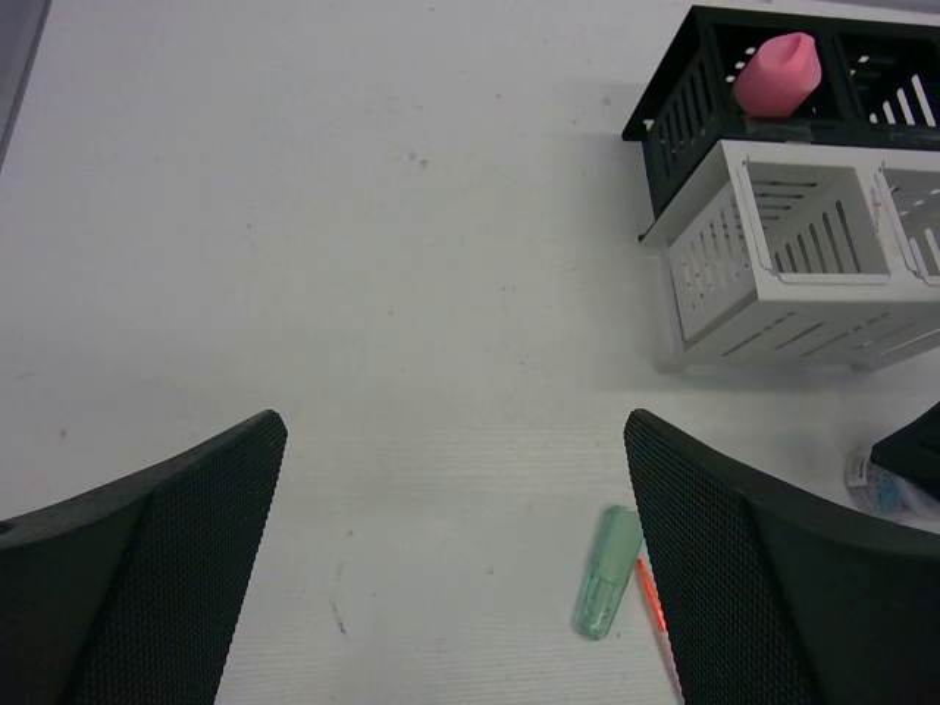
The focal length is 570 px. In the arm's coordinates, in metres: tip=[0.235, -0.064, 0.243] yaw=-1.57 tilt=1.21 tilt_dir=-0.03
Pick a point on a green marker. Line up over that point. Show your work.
Green marker: at (608, 573)
Where the gripper would land: (421, 527)
Offset right in the image ≈ 0.120 m
Offset up in the image ≈ -0.028 m
Image right, in the arm's axes = (cos(yaw), sin(yaw)) = (cos(-1.57), sin(-1.57)) = (0.001, -1.000)
Image up, in the arm's axes = (-sin(yaw), cos(yaw)) = (1.000, 0.001)
Move = offset right · image right + offset up · image up = 0.120 · (0.001, -1.000) + (-0.028) · (1.000, 0.001) = (-0.028, -0.120) m
New position = tip + move = (0.235, -0.064) + (-0.028, -0.120) = (0.207, -0.184) m
Distance to move = √((-0.028)² + (-0.120)²) = 0.123 m
Lined up before moving (within 0.02 m)? 0.123 ≥ 0.02, so no
